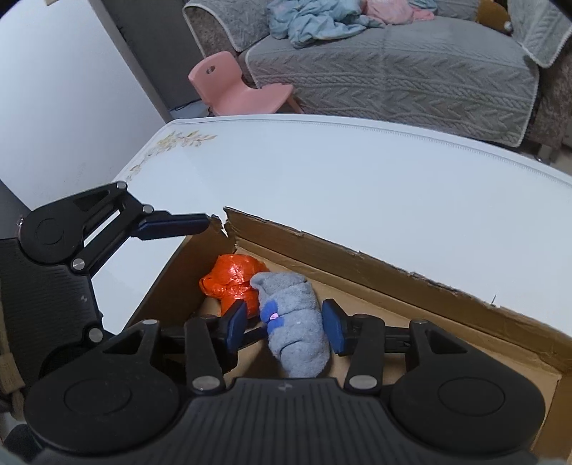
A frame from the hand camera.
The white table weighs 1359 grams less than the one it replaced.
Operator: Tell me if pixel (68, 234) is farther away than pixel (460, 245). (yes/no)
Robot: no
Operator: Which lies at a shorter distance from the camera: the sock at (297, 322) or pixel (240, 162)?
Robot: the sock at (297, 322)
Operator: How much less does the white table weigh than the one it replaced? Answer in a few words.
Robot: 1359 grams
Operator: Pick the nearer of pixel (83, 238) and pixel (474, 170).
Robot: pixel (83, 238)
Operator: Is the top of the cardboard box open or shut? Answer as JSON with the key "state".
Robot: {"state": "open"}
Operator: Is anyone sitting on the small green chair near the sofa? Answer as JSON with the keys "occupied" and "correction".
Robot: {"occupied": false, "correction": "The small chair near the sofa is pink, not green."}
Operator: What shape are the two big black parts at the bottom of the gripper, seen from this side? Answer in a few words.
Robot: Round, like discs
Operator: How far does the spot at (232, 279) lie from the point of view of this shot?
Robot: 19.1 centimetres
